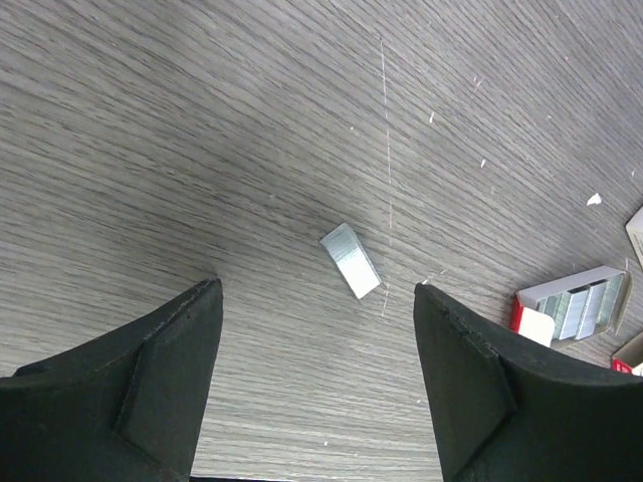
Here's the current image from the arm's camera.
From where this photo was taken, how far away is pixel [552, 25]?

0.17 m

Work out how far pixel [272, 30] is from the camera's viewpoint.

0.13 m

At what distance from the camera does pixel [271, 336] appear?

0.17 m

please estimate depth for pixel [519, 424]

0.07 m

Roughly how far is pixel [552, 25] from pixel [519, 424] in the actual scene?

0.16 m

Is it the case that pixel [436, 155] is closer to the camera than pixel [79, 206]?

No

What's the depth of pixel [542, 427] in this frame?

0.06 m

